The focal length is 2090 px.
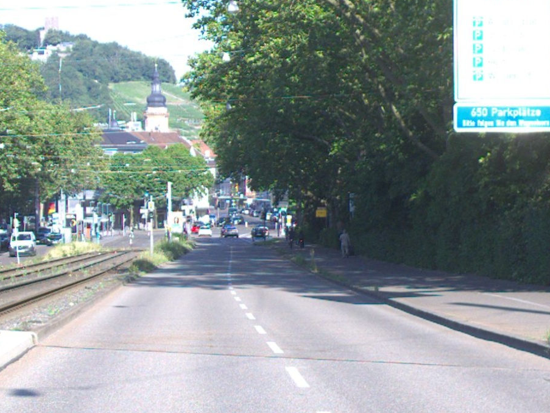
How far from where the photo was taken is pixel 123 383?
21.7 meters

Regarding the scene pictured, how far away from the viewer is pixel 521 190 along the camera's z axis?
60218 millimetres

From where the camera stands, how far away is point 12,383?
71.2 feet

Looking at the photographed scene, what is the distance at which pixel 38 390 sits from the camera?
67.8 ft

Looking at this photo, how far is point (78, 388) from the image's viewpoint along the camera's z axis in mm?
21044

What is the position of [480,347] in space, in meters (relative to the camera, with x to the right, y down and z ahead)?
(2.88, 1.95, 29.16)

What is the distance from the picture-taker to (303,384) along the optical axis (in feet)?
71.0

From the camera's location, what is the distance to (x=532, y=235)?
5730cm

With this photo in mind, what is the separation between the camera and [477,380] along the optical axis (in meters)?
22.5

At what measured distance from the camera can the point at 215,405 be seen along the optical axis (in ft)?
62.8

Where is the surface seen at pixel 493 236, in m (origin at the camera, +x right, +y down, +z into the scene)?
(6.81, 0.92, 65.13)
